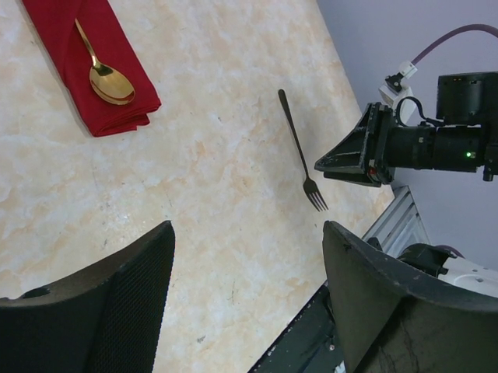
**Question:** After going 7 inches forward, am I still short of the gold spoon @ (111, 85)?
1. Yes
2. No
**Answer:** 1.

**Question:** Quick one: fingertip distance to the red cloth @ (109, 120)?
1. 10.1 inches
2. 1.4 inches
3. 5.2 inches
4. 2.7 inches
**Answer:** 1.

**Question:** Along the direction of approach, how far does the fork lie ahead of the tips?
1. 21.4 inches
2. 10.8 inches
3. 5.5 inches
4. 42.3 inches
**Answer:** 2.

